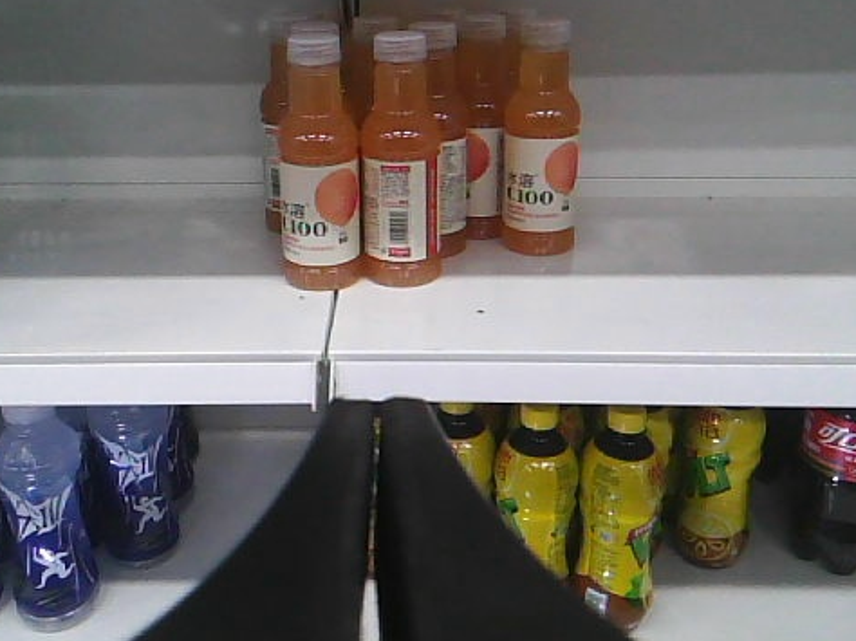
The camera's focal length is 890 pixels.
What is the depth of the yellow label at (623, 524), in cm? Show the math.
Physical size: about 5.2 cm
Edges: (586, 521), (653, 527)
Size in pixels = sqrt((653 - 586)^2 + (527 - 521)^2) = 67 px
Distance from the camera = focal length * physical size / size in pixels = 890 * 5.2 / 67 = 69.1 cm
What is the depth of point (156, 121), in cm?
91.2
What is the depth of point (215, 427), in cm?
105.1
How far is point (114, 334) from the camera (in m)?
0.648
